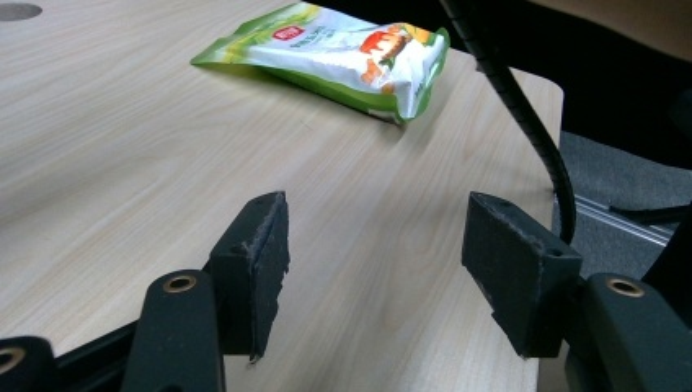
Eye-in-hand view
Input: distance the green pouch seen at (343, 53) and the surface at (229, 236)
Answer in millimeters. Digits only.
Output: 242
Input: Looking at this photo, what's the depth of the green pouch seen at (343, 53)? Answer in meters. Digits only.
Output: 0.284
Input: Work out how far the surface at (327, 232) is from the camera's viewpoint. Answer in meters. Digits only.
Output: 0.205
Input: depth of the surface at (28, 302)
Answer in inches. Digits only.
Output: 6.2
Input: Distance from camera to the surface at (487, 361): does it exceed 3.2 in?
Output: yes
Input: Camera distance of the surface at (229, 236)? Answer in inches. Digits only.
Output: 3.0
